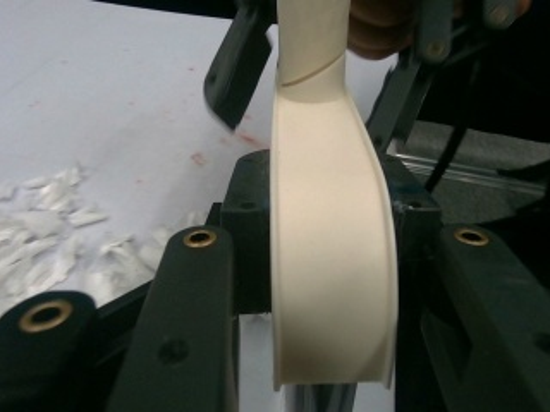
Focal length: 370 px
Operator: Need to know if point (260, 246) is further from the camera than point (421, 83). Return a boolean.
Robot: False
Operator: Camera-to-point (24, 387) range? Say it as you would aloud.
Robot: Five centimetres
Operator: Estimate the distance that separates point (128, 301) and point (260, 246). Say it as you would aloud.
Robot: Three centimetres
Operator: Figure out the depth difference between point (36, 121) and the closer point (306, 81)
Say it as you would aloud.
Robot: Twenty-two centimetres
Operator: For the log: distance between point (306, 81) and point (36, 121)? Say it as you would aloud.
Robot: Thirty centimetres
Operator: What is the true 3D distance from point (421, 83) to point (193, 284)? Say it as you would aloud.
Robot: Eleven centimetres
